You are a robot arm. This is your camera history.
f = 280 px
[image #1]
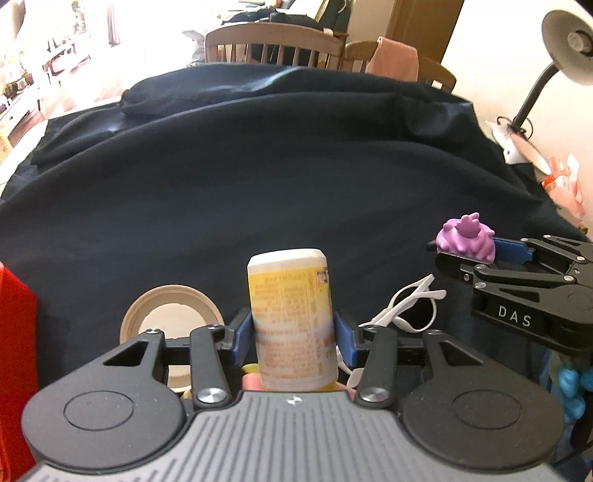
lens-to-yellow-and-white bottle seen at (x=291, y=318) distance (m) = 0.116
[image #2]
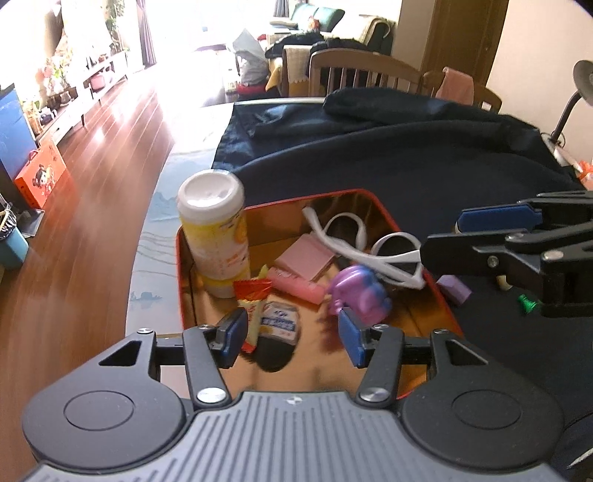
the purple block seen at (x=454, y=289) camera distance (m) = 0.249
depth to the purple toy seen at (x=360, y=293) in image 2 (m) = 0.197
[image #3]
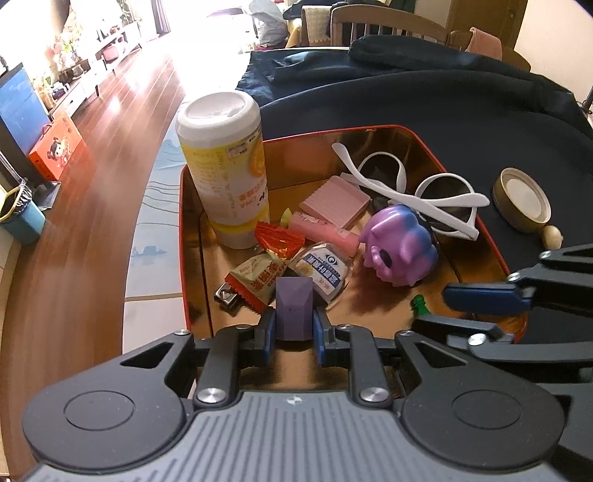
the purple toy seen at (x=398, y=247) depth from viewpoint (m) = 0.154
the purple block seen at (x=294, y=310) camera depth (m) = 0.150
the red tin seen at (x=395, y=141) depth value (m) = 0.211
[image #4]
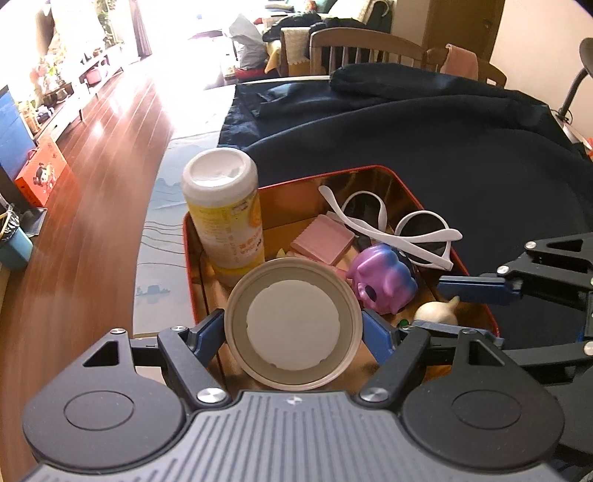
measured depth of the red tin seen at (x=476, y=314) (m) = 0.163
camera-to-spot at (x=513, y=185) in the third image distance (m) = 0.227
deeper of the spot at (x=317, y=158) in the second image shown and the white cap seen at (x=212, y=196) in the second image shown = spot at (x=317, y=158) in the second image shown
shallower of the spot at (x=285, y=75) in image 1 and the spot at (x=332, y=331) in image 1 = spot at (x=332, y=331) in image 1
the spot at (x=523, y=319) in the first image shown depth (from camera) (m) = 0.099
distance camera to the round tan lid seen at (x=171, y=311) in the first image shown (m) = 0.180
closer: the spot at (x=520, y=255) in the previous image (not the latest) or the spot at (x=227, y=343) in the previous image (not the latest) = spot at (x=227, y=343) in the previous image (not the latest)
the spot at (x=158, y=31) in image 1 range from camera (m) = 2.384
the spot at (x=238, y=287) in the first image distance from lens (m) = 0.218
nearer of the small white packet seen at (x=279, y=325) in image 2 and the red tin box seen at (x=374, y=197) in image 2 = small white packet
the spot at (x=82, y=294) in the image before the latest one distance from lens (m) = 0.988
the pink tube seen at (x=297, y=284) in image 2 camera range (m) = 0.237
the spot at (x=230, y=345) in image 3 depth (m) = 0.089
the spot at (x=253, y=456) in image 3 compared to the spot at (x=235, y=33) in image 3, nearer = spot at (x=253, y=456) in image 3
